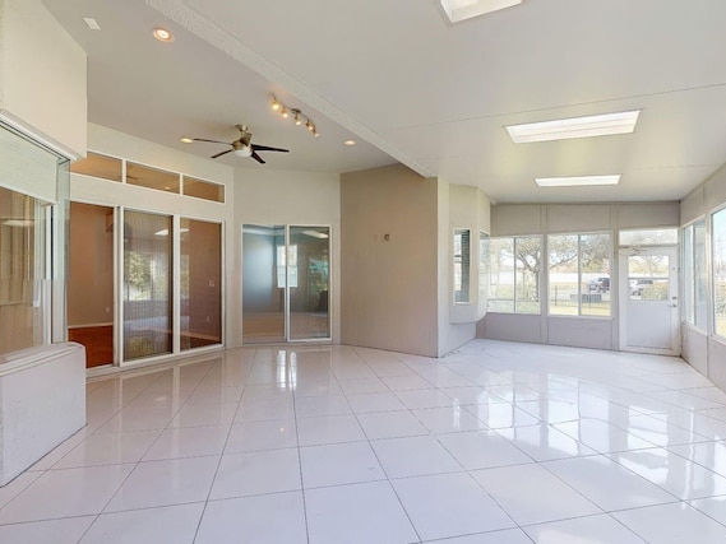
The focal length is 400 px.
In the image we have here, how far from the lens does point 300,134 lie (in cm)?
551

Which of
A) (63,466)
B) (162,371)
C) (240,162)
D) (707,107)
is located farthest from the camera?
(240,162)

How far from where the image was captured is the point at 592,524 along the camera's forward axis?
7.78ft

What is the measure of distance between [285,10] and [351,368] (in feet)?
15.0

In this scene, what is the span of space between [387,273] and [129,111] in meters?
4.44

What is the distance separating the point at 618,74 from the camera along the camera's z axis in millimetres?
3062

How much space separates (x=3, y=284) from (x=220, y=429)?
212 centimetres

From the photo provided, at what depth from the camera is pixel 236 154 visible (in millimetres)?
5886

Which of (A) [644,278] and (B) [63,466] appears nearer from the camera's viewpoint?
(B) [63,466]

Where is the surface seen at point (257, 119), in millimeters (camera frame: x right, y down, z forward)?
(-1320, -1907, 4926)

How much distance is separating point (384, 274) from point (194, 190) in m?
3.54

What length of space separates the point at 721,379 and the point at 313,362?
5.38 meters

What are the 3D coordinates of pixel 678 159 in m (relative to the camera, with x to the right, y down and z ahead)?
(3.83, -1.37, 4.89)

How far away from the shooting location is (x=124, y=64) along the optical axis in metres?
3.74

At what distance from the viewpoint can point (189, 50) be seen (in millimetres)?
3481

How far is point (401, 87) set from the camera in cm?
338

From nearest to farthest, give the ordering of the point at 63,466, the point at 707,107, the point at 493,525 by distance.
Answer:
the point at 493,525 < the point at 63,466 < the point at 707,107

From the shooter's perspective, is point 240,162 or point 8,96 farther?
point 240,162

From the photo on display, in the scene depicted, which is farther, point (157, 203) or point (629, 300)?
point (629, 300)

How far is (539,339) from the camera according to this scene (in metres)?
8.07

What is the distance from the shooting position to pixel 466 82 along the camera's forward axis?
3255 millimetres

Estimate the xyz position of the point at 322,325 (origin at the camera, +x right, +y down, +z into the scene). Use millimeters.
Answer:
(-803, 1048, 7770)

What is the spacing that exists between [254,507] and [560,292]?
23.7ft
